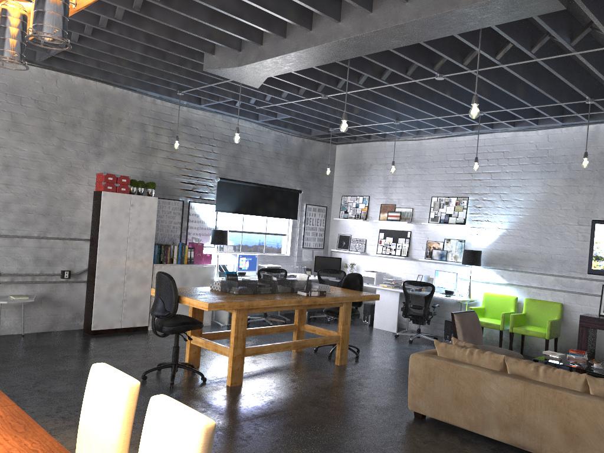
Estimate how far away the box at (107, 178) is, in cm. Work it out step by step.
Opposite edges: (96, 177), (116, 179)
Physical size ≈ 29.9 cm
Size in pixels = √((116 - 96)² + (179 - 177)²) = 20 px
Focal length ≈ 520 px
Depth = focal length · physical size / size in pixels = 520 · 29.9 / 20 = 777.4 cm
